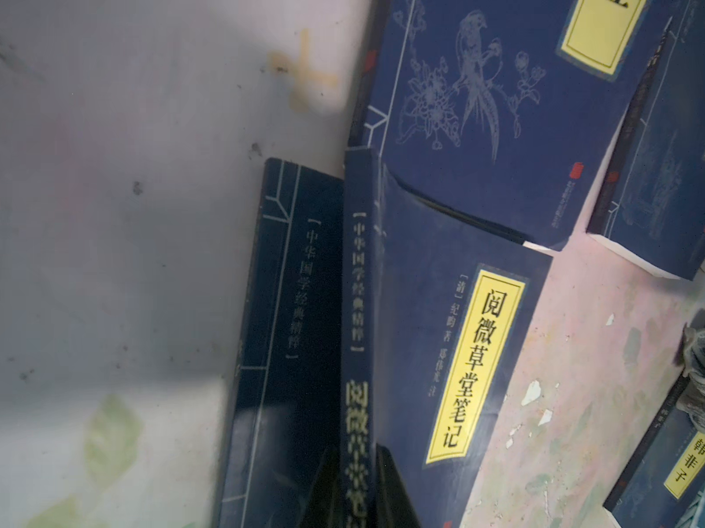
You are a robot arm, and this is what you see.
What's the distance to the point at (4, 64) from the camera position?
7.7 centimetres
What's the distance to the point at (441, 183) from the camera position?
12.8 centimetres
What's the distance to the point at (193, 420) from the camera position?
10.9 centimetres
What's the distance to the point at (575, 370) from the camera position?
22.7 centimetres
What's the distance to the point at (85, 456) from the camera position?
9.6 centimetres
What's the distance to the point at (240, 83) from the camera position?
10.0 centimetres
